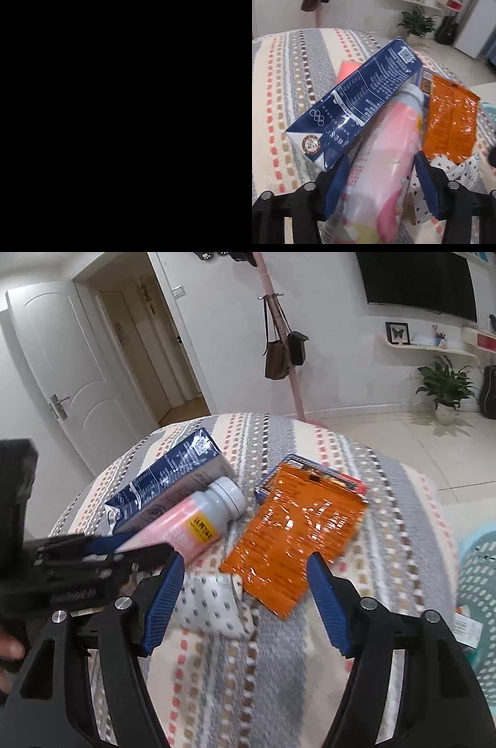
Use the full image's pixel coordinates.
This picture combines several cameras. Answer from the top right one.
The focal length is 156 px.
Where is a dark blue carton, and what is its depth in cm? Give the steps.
Position in the image: (355, 104)
Opposite edges: (339, 83), (372, 118)
Apparent size = √((372 − 339)² + (118 − 83)²) = 48 px
True size ≈ 3.4 cm
Distance from the camera = focal length × true size ÷ apparent size = 156 × 3.4 ÷ 48 = 11.0 cm
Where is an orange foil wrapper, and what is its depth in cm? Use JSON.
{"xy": [450, 122], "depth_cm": 17.7}
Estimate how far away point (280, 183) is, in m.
0.11
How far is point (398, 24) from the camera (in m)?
1.67
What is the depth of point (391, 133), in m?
0.12
